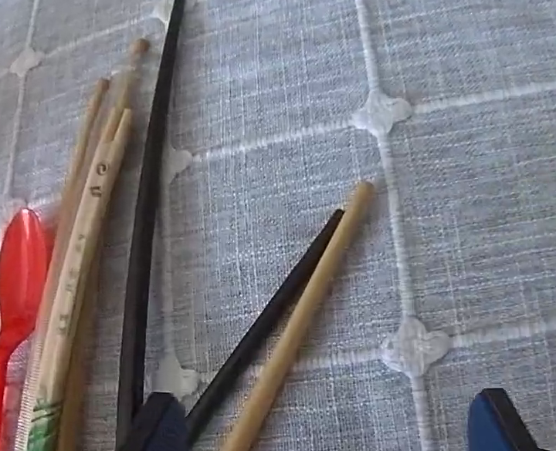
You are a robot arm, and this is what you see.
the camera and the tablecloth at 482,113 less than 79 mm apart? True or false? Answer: false
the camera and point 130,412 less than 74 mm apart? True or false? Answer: false
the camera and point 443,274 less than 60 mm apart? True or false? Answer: false
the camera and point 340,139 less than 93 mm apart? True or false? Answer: false
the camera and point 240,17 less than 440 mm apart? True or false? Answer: true
